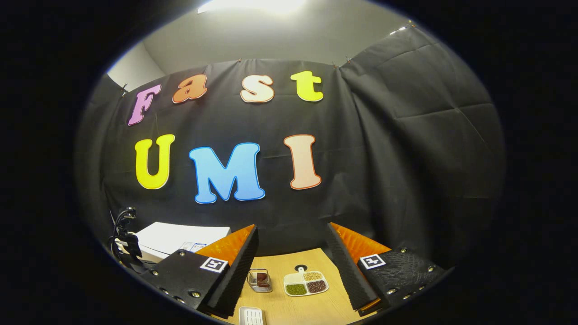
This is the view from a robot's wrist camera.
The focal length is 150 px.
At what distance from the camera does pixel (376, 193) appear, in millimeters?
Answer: ~657 mm
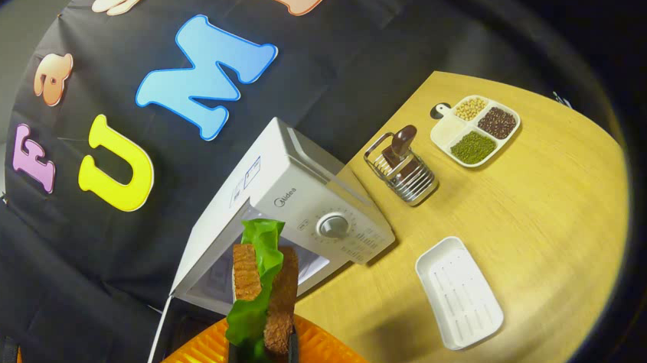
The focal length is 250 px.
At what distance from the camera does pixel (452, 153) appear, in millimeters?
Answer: ~401 mm
